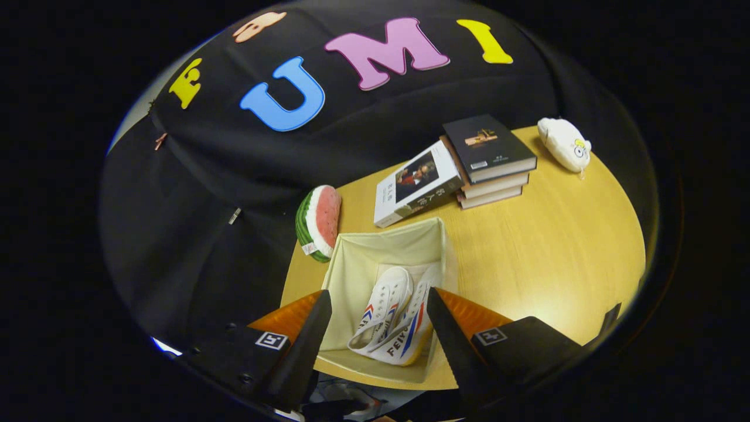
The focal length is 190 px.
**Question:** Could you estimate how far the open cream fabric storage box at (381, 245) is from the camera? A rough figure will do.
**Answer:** 36 centimeters

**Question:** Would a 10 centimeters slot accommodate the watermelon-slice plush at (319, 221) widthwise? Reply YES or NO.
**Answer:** NO

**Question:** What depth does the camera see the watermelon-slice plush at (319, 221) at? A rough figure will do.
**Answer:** 55 centimeters

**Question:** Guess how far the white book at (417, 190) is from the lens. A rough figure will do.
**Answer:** 45 centimeters

